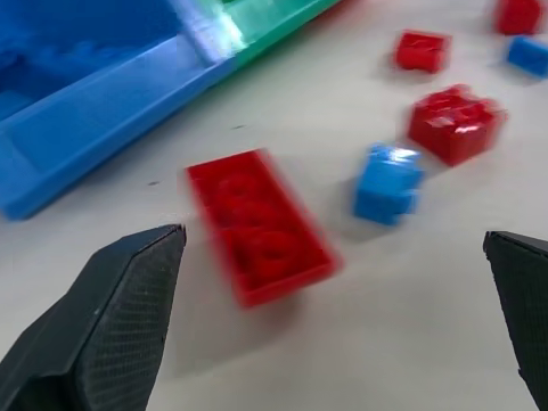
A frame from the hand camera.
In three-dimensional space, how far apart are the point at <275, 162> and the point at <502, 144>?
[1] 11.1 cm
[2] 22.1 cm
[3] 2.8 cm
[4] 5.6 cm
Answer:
1
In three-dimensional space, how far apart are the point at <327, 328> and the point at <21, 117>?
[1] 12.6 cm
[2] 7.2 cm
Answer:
1
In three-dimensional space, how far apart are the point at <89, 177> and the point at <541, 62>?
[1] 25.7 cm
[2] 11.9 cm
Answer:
1
